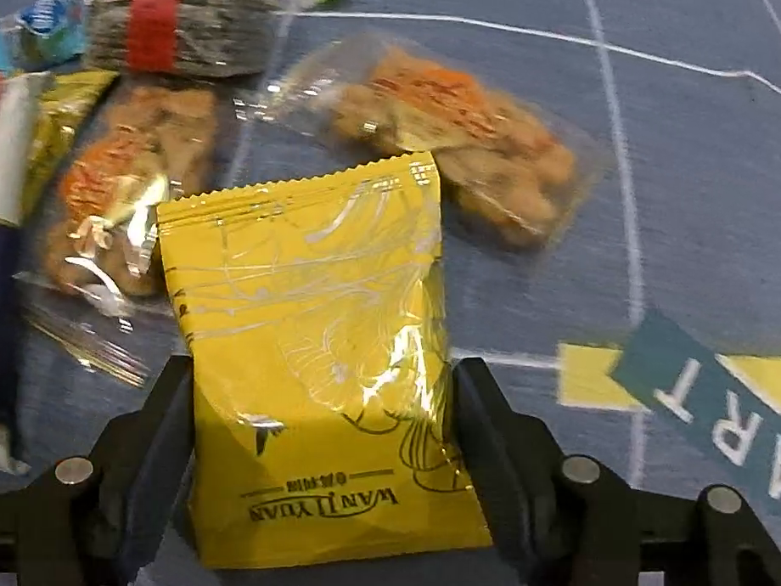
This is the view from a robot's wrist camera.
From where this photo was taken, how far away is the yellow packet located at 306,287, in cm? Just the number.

11.7

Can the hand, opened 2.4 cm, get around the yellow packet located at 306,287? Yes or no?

No

